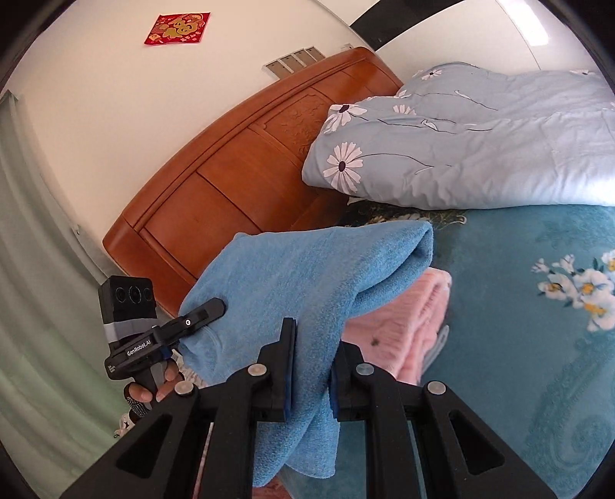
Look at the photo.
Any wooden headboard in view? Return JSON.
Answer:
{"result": true}
